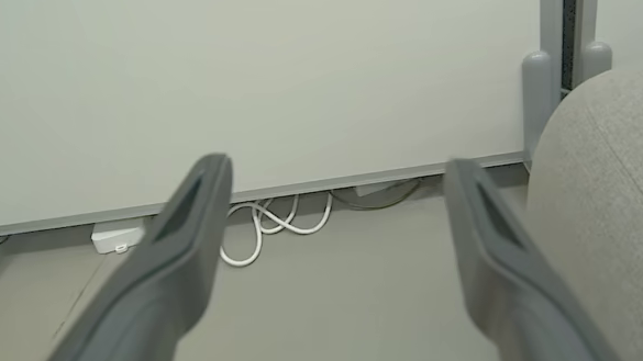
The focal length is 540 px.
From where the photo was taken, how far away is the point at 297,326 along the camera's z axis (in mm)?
731

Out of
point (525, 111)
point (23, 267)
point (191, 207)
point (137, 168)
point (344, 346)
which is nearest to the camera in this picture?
point (191, 207)

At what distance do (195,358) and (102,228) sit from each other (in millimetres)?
356

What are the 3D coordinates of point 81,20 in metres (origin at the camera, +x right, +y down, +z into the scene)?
(-0.326, -0.218, 0.723)

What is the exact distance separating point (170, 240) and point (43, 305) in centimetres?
90.9

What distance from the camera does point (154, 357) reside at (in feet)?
0.25

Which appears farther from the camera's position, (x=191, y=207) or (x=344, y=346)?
(x=344, y=346)

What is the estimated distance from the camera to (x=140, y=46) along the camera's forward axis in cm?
73.9

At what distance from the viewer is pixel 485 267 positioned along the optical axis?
0.272ft

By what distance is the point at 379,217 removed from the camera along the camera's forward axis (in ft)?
2.89

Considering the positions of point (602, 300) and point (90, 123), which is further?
point (90, 123)

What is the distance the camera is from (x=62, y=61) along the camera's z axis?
759 mm

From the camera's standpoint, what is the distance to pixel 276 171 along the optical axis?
0.85 meters

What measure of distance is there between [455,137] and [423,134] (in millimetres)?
50

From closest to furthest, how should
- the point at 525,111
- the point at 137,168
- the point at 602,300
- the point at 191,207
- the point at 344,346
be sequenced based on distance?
the point at 191,207 < the point at 602,300 < the point at 344,346 < the point at 525,111 < the point at 137,168

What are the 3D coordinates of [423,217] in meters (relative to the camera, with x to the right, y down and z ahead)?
(0.163, 0.060, 0.858)

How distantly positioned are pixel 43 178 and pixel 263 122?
0.38 metres

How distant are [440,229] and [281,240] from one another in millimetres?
254

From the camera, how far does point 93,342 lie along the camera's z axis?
2.76 inches

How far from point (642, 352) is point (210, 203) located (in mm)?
279

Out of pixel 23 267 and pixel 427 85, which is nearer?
pixel 427 85

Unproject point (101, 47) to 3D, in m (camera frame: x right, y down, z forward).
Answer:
(-0.307, -0.186, 0.744)

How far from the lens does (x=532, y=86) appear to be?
743mm
